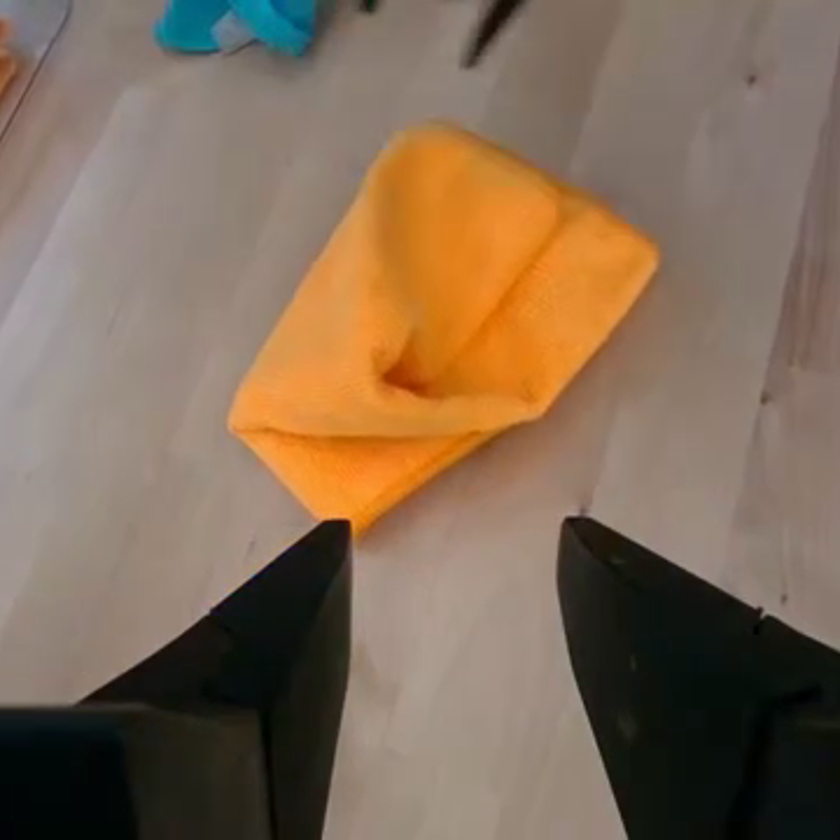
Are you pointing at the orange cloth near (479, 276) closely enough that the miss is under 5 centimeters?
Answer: Yes
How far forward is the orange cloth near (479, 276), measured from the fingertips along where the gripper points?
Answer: 20 centimeters ahead.
